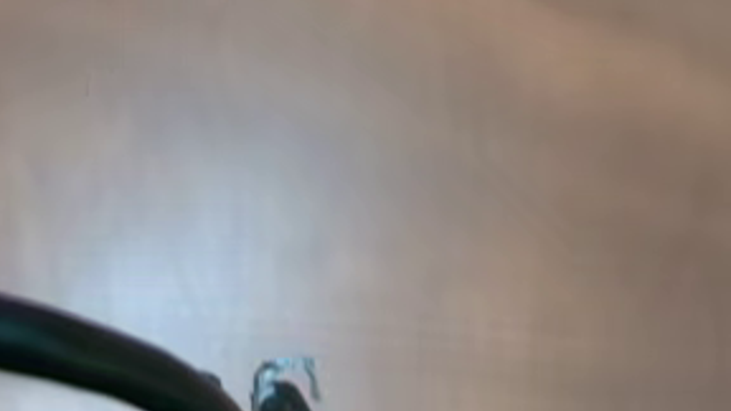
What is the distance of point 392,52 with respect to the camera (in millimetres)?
592

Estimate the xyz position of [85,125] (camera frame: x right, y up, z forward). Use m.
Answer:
(-0.171, 0.048, 0.483)

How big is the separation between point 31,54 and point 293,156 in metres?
0.18

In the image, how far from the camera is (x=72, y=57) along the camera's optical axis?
1.592 ft

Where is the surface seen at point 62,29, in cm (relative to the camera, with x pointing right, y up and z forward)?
(-18.8, 10.9, 48.5)

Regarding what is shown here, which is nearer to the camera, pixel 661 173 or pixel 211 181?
pixel 211 181

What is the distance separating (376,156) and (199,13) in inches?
6.07

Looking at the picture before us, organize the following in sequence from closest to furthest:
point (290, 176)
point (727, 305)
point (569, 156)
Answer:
point (290, 176) → point (569, 156) → point (727, 305)

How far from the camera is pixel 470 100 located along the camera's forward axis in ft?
2.02

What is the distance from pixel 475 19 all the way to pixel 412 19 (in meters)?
0.06

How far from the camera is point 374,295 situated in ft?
1.82

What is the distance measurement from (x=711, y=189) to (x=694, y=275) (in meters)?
0.08

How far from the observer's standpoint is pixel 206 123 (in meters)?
0.52

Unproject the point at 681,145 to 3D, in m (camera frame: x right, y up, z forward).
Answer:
(0.251, 0.050, 0.701)

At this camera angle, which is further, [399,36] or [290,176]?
[399,36]

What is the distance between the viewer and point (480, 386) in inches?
22.84

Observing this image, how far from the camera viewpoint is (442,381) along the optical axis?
1.861 feet

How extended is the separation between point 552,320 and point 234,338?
0.23 meters

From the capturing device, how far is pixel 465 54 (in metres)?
0.62

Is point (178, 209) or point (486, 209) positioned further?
point (486, 209)

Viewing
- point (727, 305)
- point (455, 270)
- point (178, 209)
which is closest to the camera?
point (178, 209)

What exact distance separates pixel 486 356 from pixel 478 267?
0.06 metres

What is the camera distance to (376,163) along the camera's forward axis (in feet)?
1.87
